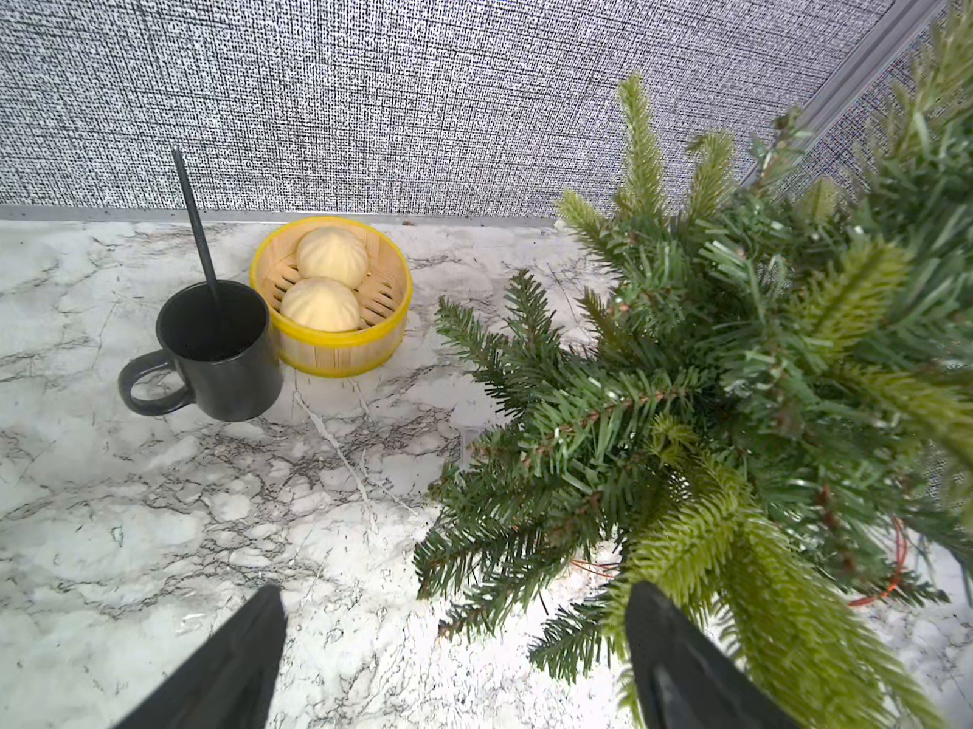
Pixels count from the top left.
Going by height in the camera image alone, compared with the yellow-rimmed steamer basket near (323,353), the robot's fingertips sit lower.
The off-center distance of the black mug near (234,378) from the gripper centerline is 17cm left.
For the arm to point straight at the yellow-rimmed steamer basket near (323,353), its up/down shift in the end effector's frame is 8cm down.
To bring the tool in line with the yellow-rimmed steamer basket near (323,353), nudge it left.
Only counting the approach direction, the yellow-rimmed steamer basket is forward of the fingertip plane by 30cm.
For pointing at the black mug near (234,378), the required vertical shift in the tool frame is down.
